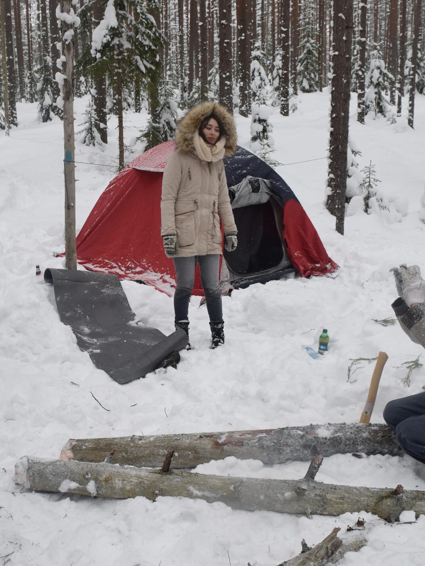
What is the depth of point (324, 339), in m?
4.836
